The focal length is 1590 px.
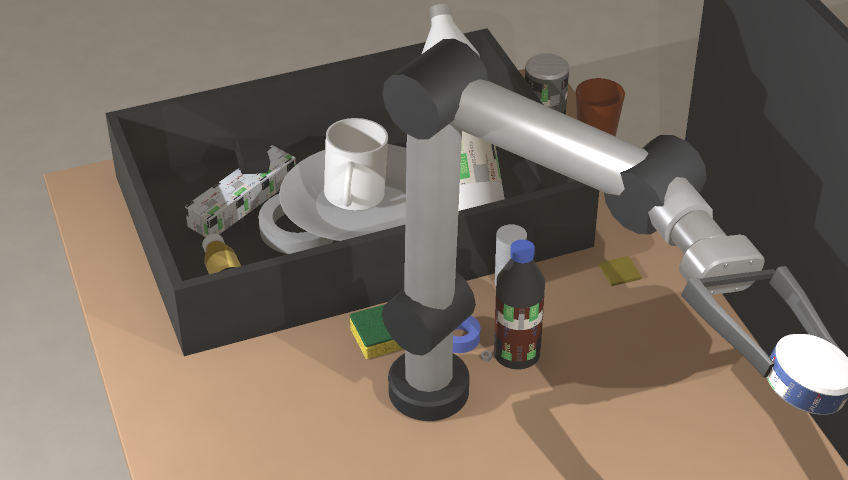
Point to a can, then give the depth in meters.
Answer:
[809,374], 1.539 meters

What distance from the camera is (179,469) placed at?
1.96 m

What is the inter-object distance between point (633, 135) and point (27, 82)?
55.42 inches

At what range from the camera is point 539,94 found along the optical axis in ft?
7.81

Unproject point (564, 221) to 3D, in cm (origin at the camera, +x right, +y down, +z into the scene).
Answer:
(19.5, -2.6, 220.4)

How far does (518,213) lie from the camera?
7.087 feet

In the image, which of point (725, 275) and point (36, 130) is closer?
point (725, 275)

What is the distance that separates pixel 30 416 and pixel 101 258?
792mm

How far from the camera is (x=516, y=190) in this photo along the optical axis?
2.35 m

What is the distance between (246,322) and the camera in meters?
2.10

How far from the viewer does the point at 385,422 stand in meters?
2.01

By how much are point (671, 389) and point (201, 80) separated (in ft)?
6.35

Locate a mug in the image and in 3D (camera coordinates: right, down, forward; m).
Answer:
(355, 163), at (-0.095, -0.106, 2.198)

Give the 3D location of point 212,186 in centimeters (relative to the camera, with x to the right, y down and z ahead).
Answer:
(-31.4, -7.9, 235.6)

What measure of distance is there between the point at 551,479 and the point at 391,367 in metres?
0.26

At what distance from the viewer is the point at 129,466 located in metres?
1.96

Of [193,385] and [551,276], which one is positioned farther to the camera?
[551,276]

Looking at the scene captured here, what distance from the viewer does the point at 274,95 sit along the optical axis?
2.37 meters

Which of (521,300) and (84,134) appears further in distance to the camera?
(84,134)
